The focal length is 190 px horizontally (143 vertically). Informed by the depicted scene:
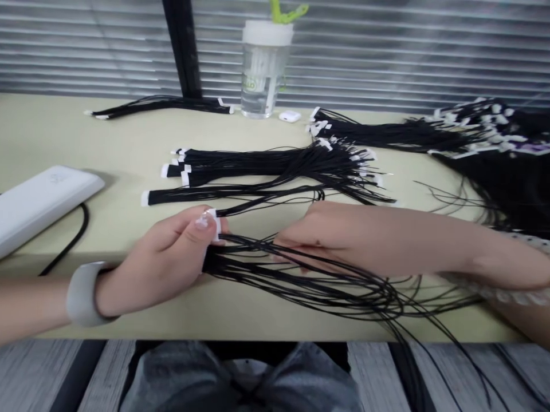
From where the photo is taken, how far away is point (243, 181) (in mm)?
278

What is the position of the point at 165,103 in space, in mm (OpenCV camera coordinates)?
(-258, -323, 400)

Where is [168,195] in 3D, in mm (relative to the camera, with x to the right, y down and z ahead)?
(-144, -19, 232)

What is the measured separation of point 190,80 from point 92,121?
0.837ft

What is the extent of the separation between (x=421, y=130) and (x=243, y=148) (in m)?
0.369

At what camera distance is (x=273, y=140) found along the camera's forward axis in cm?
38.4

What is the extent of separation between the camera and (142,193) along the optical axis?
224 millimetres

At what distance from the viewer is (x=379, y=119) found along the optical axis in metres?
0.531

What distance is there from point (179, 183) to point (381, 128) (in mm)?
433

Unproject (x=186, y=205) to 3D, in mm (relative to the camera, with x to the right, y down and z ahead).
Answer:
(-116, -1, 229)

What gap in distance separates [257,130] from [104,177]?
31.6cm

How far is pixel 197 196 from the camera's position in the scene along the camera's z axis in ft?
0.793

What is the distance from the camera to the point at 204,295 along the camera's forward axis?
166mm

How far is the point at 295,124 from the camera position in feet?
1.450

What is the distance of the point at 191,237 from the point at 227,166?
202 millimetres

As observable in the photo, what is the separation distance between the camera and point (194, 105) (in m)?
0.425

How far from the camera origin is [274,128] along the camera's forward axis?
0.422 m

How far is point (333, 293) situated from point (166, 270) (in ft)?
0.451
